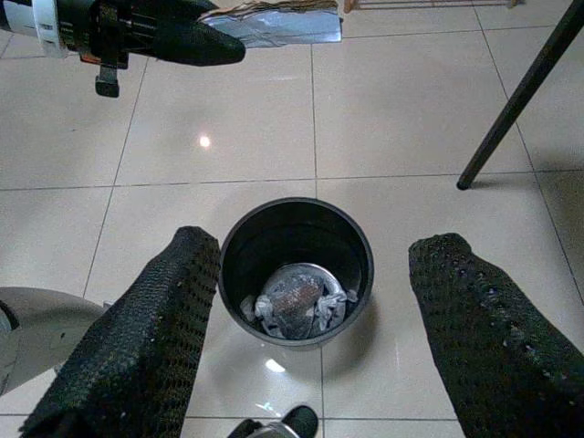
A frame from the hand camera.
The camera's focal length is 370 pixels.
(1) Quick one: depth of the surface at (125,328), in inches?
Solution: Around 2.4 in.
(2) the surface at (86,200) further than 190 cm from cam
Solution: No.
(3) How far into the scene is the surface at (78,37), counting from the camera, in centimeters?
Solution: Around 25.6 cm.
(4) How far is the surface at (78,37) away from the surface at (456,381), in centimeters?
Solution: Around 30.0 cm.
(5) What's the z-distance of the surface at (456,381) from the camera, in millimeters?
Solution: Around 77 mm.
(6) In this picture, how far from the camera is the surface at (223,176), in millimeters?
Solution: Around 957 mm.
